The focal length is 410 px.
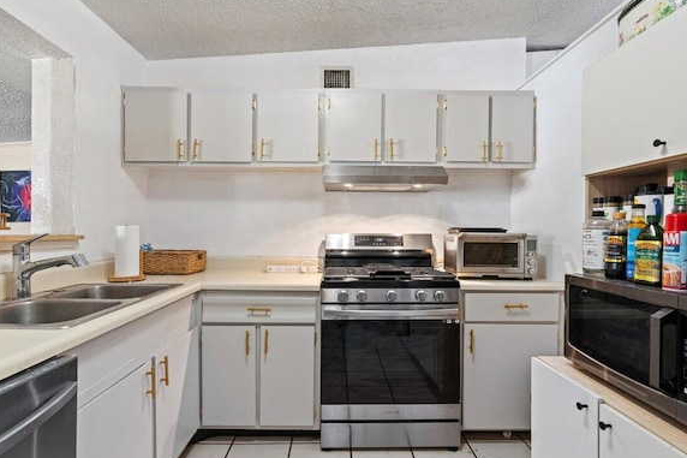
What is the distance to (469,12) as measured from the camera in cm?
251

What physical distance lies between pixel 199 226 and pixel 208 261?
0.87ft

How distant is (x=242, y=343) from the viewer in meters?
2.23

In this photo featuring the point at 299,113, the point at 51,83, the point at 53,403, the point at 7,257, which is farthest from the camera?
the point at 299,113

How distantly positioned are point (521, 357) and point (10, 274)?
2531 millimetres

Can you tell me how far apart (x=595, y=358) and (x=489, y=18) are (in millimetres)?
2179

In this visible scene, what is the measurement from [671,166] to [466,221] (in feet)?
5.31

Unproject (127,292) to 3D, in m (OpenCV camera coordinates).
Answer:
(-1.13, 0.33, 2.12)

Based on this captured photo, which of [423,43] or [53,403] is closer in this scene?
[53,403]

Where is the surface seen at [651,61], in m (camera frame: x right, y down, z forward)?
(0.96, -0.52, 1.29)

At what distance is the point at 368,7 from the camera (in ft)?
7.85

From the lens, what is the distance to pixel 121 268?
228 cm

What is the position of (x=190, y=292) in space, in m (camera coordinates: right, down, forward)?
(-0.78, 0.32, 2.05)

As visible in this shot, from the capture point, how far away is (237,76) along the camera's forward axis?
9.58 ft

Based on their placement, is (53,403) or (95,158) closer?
(53,403)

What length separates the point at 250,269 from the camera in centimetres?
290

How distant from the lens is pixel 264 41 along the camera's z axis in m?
2.72

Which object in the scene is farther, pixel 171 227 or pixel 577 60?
pixel 171 227

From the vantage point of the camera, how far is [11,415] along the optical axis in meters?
0.88

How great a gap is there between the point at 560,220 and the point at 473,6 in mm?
1357

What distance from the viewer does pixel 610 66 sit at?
1.48 m

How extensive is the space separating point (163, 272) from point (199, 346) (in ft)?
2.02

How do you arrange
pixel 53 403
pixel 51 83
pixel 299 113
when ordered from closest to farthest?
pixel 53 403 < pixel 51 83 < pixel 299 113
